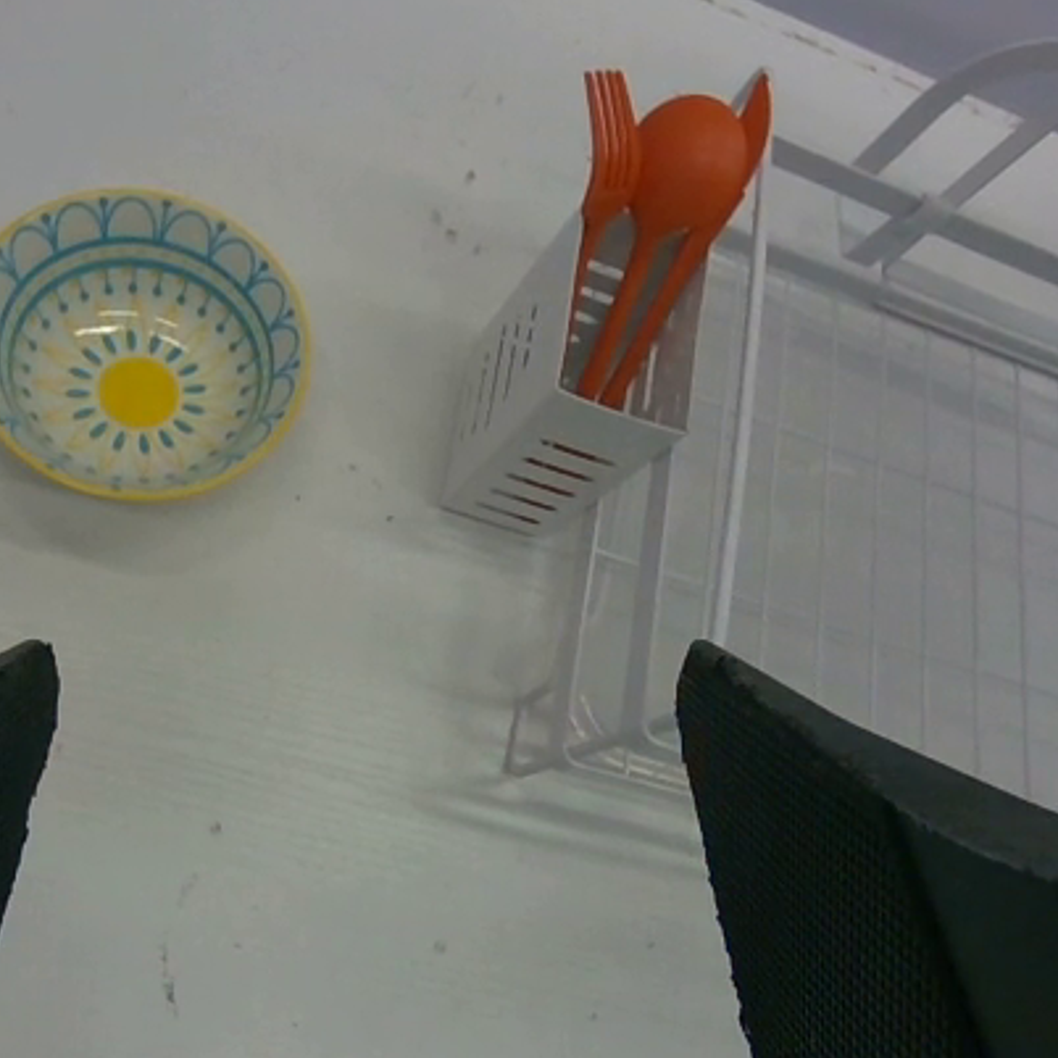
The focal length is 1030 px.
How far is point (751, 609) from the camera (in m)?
0.46
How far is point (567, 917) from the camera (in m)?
0.39
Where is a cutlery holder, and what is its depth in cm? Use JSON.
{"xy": [538, 456], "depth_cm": 36.5}
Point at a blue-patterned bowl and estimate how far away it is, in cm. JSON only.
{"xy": [127, 327], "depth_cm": 40.2}
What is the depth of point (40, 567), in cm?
37.3
